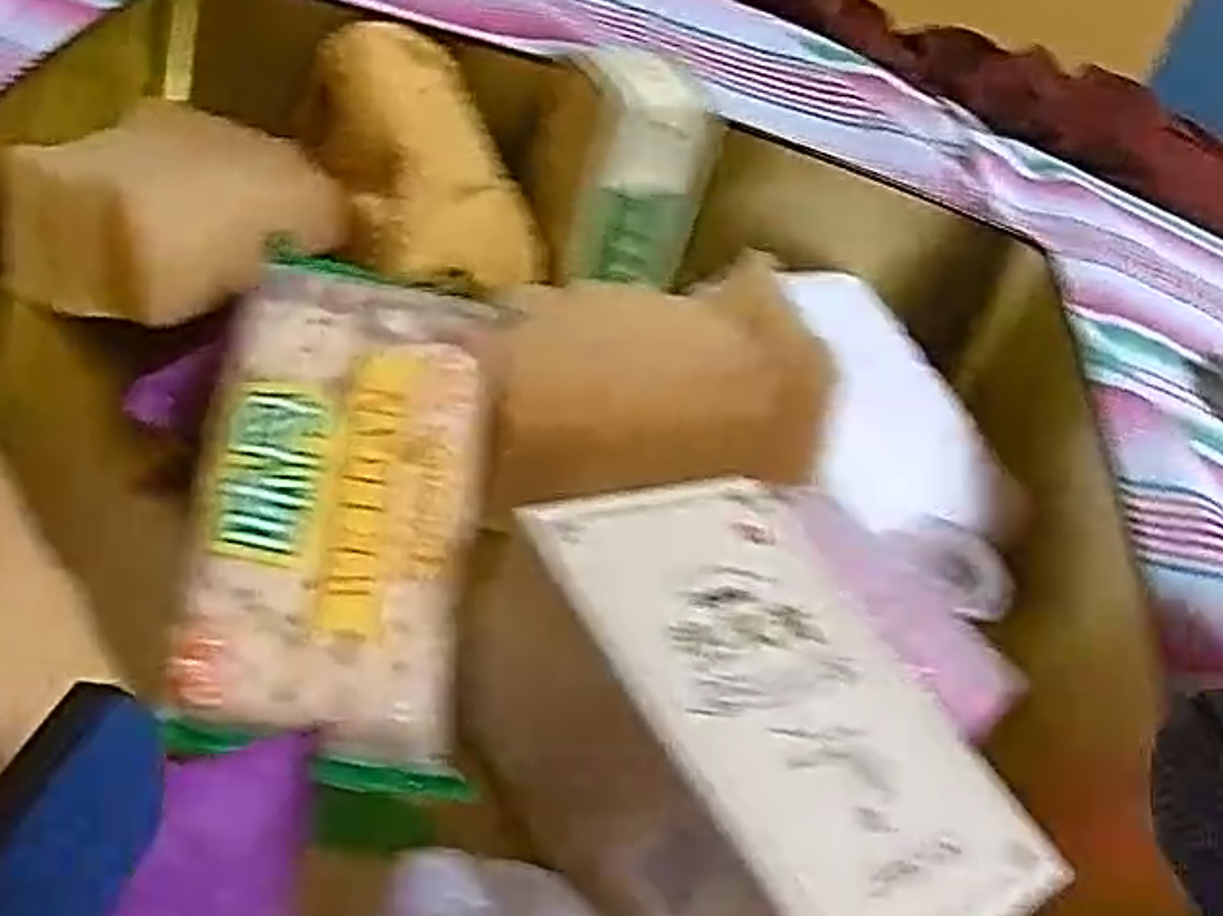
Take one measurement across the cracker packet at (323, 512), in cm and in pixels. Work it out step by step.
Actual span ≈ 5.3 cm
Opposite edges: (191, 492), (476, 536)
Span in the image = √((476 - 191)² + (536 - 492)²) = 288 px
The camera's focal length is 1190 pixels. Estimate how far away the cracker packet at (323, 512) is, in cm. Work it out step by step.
Distance from the camera = focal length · actual span / span in the image = 1190 · 5.3 / 288 = 21.9 cm
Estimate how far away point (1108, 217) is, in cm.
50.8
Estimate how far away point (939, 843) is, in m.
0.165
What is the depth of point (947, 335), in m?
0.357
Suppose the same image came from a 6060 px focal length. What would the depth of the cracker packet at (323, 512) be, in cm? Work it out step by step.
Distance from the camera = focal length · actual span / span in the image = 6060 · 5.3 / 288 = 111.5 cm
